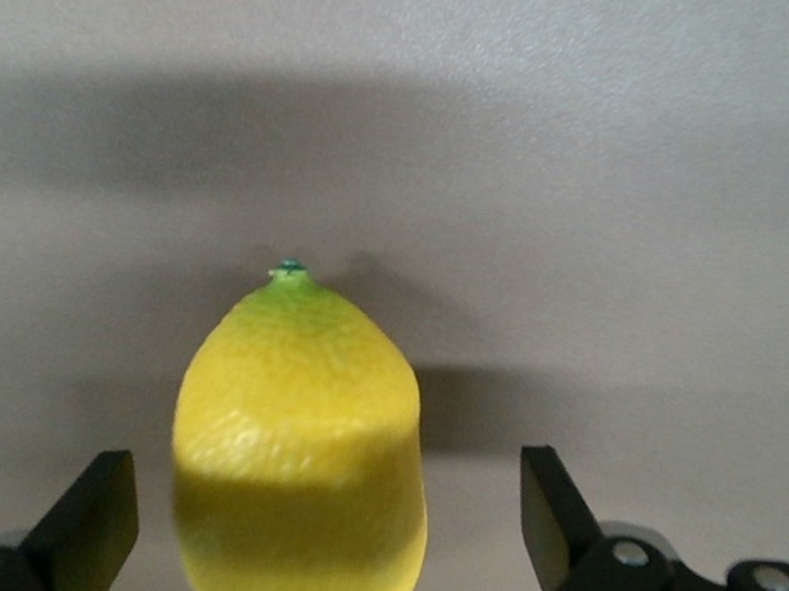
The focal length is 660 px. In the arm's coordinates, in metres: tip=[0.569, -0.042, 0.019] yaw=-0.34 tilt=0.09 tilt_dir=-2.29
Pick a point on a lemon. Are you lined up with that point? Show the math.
Lemon: pixel (296, 436)
Spot straight below the gripper: (328, 456)
Offset right in the image ≈ -0.002 m
Offset up in the image ≈ 0.027 m
Image right, in the arm's axes = (cos(yaw), sin(yaw)) = (cos(-0.34), sin(-0.34)) = (0.943, -0.333)
Image up, in the arm's axes = (-sin(yaw), cos(yaw)) = (0.333, 0.943)
Move = offset right × image right + offset up × image up = -0.002 × (0.943, -0.333) + 0.027 × (0.333, 0.943) = (0.007, 0.026) m
Target = tip + move = (0.569, -0.042) + (0.007, 0.026) = (0.576, -0.016) m
Distance to move = √(0.007² + 0.026²) = 0.027 m
Lined up (within 0.02 m)? 0.027 ≥ 0.02, so no
